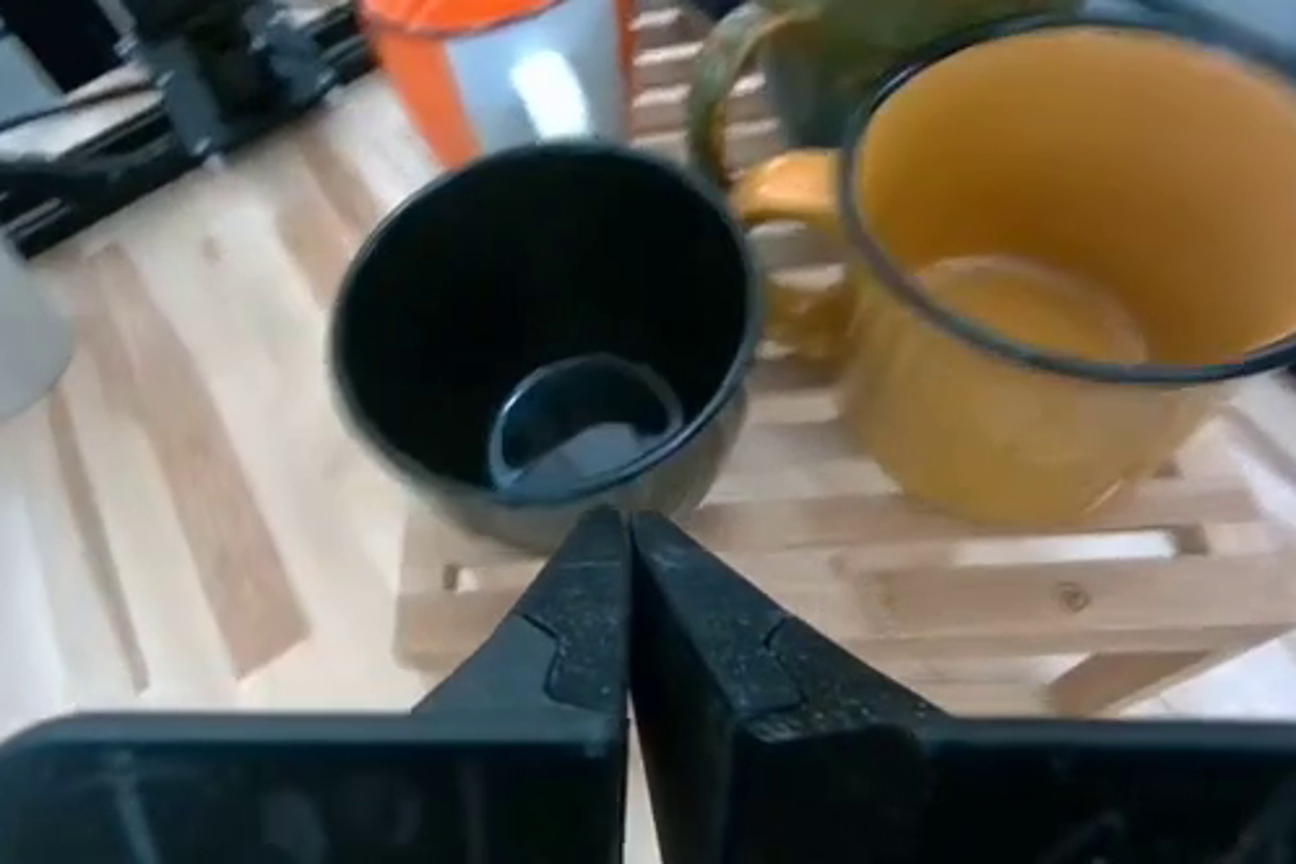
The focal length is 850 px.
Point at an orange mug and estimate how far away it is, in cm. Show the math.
Location: (487, 79)
Endpoints: (373, 46), (631, 46)
Apparent span = 631 - 373 = 258 px
Physical span: about 8.3 cm
Distance from the camera = focal length * physical span / apparent span = 850 * 8.3 / 258 = 27.3 cm
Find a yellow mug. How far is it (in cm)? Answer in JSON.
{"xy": [1089, 191], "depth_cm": 24.1}
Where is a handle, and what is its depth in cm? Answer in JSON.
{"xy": [787, 188], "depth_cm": 22.7}
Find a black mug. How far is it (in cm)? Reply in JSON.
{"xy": [545, 334], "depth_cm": 28.1}
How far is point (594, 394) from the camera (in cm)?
28.6
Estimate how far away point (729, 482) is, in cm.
27.7
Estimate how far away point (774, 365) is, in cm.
29.6
